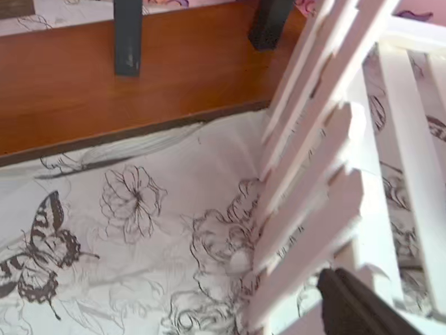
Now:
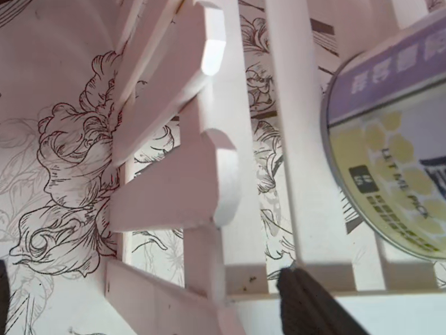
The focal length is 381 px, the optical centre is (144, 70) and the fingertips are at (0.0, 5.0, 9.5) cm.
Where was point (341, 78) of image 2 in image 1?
out of view
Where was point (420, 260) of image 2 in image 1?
out of view
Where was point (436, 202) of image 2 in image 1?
out of view
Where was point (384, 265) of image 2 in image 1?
out of view
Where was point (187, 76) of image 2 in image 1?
[337, 145]
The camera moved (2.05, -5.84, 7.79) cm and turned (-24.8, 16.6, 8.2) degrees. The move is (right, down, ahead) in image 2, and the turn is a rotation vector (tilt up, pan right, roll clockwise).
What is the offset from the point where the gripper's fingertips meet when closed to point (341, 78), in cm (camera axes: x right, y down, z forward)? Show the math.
In image 1: out of view, so can't triangulate
Estimated depth ~ 13.9 cm
Right of the camera = (x - centre x) * depth / focal length = (341 - 144) * 13.9 / 381 = 7.2 cm
Down from the camera = (y - centre y) * depth / focal length = (78 - 70) * 13.9 / 381 = 0.3 cm
Offset = (right, down, depth) - fingertips = (7.2, 0.3, 13.9) - (0.0, 5.0, 9.5) = (7.2, -4.7, 4.4) cm
Between the fingers? no
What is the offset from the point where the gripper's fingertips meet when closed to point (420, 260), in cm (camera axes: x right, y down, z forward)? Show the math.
In image 1: out of view, so can't triangulate
Estimated depth ~ 12.6 cm
Right of the camera ~ 9.2 cm
Down from the camera ~ 5.9 cm
Offset = (right, down, depth) - fingertips = (9.2, 5.9, 12.6) - (0.0, 5.0, 9.5) = (9.2, 0.9, 3.1) cm
Between the fingers? no
